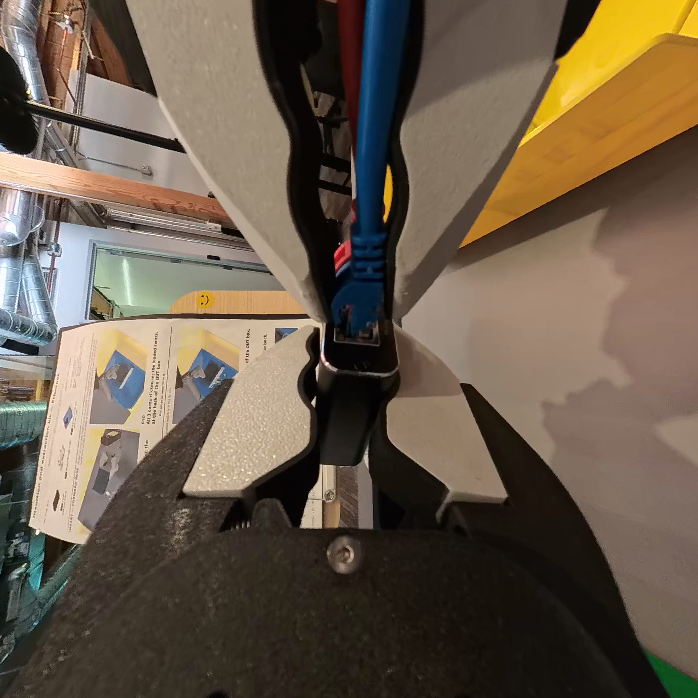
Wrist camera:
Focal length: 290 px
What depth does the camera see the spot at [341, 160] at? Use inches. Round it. 94 in
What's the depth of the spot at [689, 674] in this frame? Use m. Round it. 0.18 m
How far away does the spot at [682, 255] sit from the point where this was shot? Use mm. 191 mm
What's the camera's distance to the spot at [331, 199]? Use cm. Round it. 299 cm
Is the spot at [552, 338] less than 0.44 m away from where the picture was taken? yes
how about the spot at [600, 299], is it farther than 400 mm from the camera no
